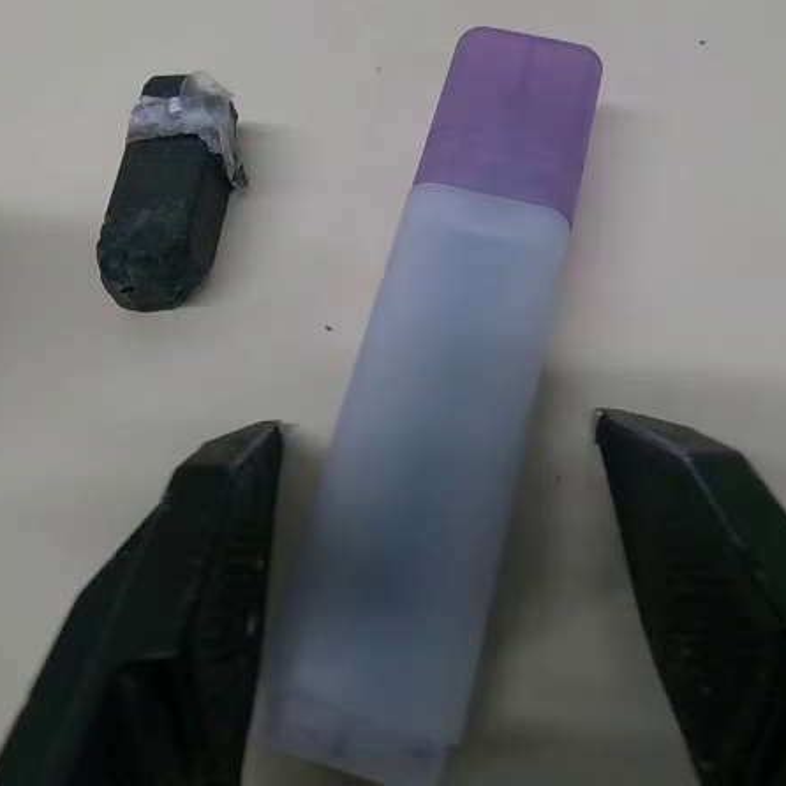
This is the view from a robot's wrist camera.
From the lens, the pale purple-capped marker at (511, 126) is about 109mm away.
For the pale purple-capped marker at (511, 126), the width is 25mm.
